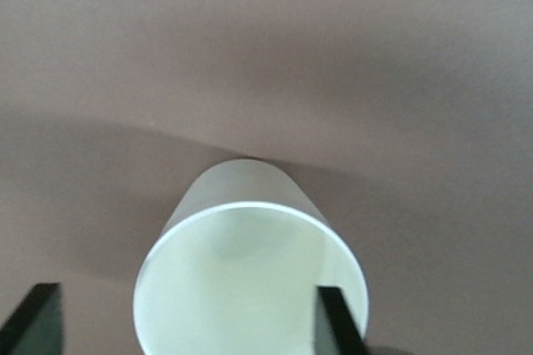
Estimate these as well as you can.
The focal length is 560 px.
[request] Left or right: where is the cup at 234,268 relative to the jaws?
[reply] Easy: right.
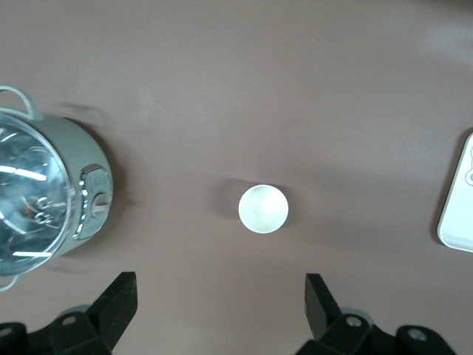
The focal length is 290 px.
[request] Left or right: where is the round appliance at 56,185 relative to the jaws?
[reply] Easy: left.
